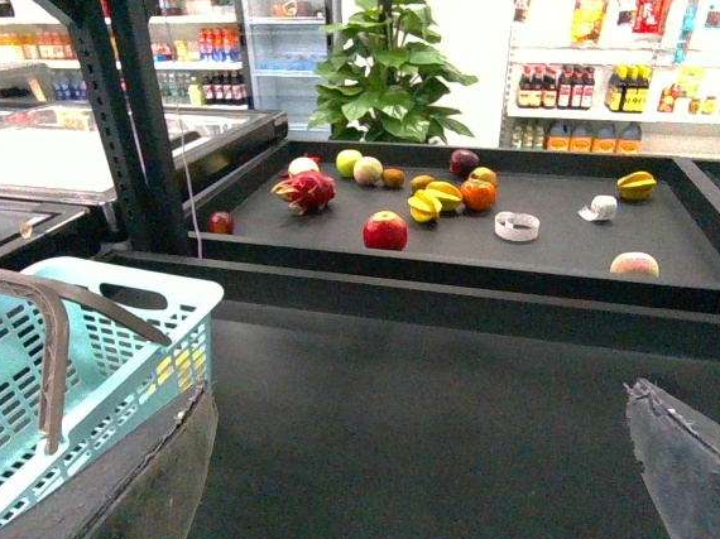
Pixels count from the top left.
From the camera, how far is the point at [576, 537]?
Roughly 19.6 inches from the viewpoint.
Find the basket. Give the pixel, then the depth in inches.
[116, 347], 25.0 inches
